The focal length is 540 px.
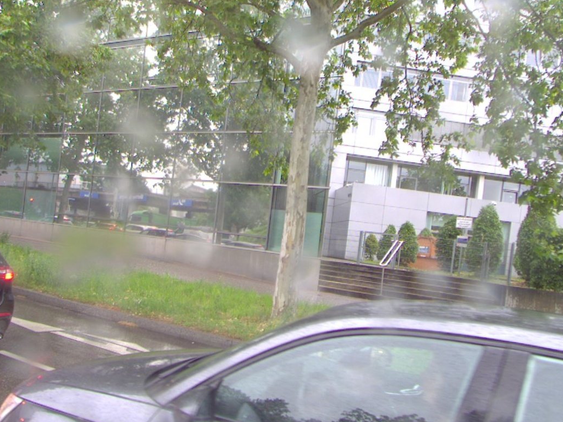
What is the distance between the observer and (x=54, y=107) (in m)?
17.9

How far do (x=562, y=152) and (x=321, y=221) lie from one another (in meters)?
11.1

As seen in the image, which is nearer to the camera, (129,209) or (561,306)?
(561,306)

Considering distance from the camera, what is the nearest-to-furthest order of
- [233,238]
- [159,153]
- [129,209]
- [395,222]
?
[233,238] → [129,209] → [159,153] → [395,222]

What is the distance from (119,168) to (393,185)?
2190cm

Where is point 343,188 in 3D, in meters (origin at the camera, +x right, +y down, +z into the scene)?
(4.69, -1.58, 40.90)

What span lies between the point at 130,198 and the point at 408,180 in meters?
32.3

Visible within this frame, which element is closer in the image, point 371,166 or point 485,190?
point 371,166

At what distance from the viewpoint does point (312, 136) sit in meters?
10.2

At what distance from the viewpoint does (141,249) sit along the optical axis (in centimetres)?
2387

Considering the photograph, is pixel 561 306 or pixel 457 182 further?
pixel 561 306

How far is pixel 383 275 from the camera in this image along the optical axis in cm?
1815

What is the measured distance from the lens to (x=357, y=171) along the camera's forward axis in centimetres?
4563

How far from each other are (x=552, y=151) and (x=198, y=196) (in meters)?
15.9

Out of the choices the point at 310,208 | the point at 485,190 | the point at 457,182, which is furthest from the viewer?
the point at 485,190

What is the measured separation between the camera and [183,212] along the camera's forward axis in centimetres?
2288

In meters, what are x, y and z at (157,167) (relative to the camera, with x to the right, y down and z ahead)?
(-8.35, -2.80, 36.25)

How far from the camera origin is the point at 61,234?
26.6 meters

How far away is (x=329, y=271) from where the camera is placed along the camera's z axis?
65.9 ft

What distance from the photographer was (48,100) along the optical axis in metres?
20.6

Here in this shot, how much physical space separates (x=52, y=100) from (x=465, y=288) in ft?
54.1

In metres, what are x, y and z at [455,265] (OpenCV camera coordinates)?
(7.44, 2.25, 23.18)

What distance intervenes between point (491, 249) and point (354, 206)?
712 inches
